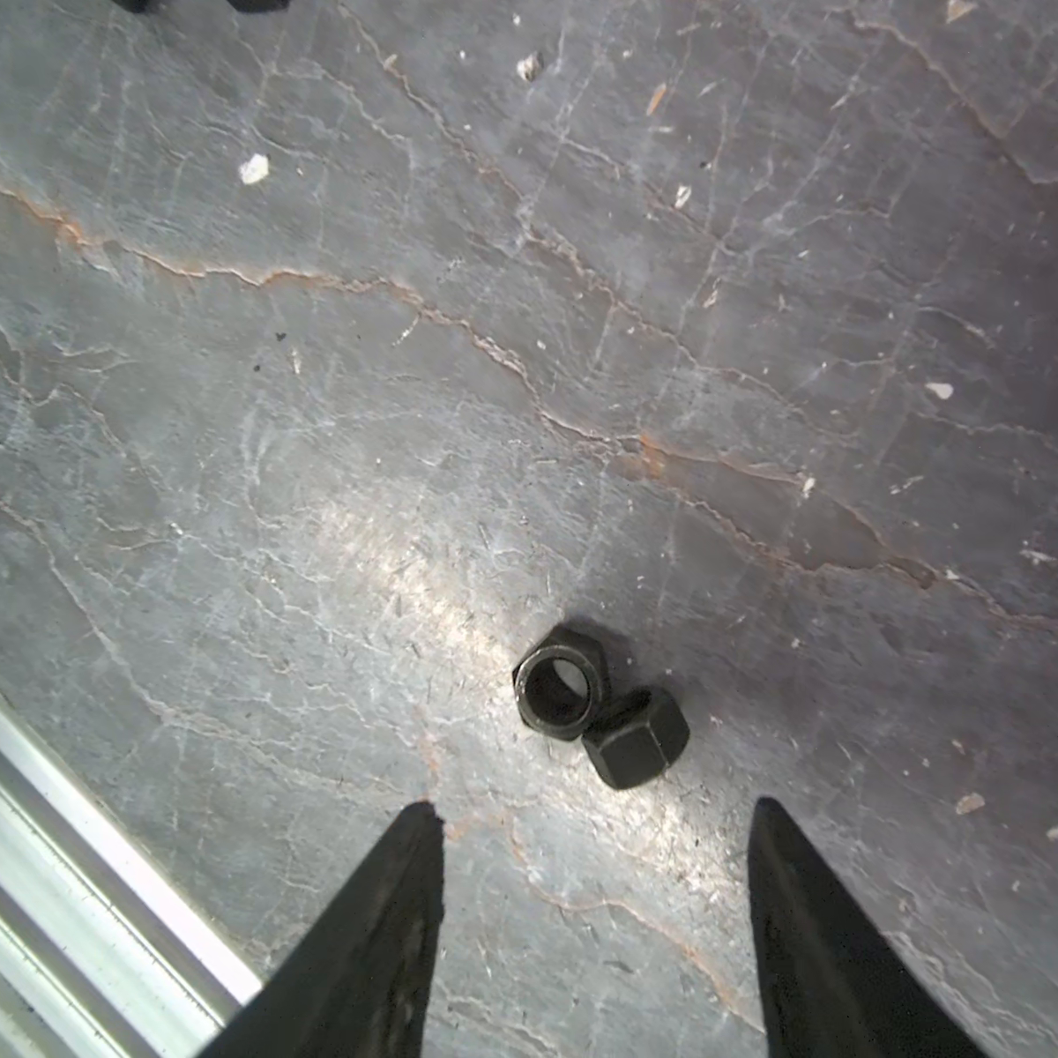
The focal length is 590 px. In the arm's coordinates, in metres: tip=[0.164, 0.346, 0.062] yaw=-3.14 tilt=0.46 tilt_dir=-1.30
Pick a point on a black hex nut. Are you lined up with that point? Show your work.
Black hex nut: at (641, 736)
Going straight down, the gripper lands at: (608, 758)
Gap right in the image: about 0.007 m
Gap up in the image: about 0.005 m
Image right, in the arm's axes = (cos(yaw), sin(yaw)) = (cos(-3.14), sin(-3.14)) = (-1.000, -0.002)
Image up, in the arm's axes = (-sin(yaw), cos(yaw)) = (0.002, -1.000)
Move = gap right * image right + gap up * image up = 0.007 * (-1.000, -0.002) + 0.005 * (0.002, -1.000) = (-0.007, -0.005) m
Target = tip + move = (0.164, 0.346) + (-0.007, -0.005) = (0.157, 0.341) m
Distance to move = sqrt((-0.007)^2 + (-0.005)^2) = 0.009 m
Lined up (within 0.02 m)? 0.009 < 0.02, so yes
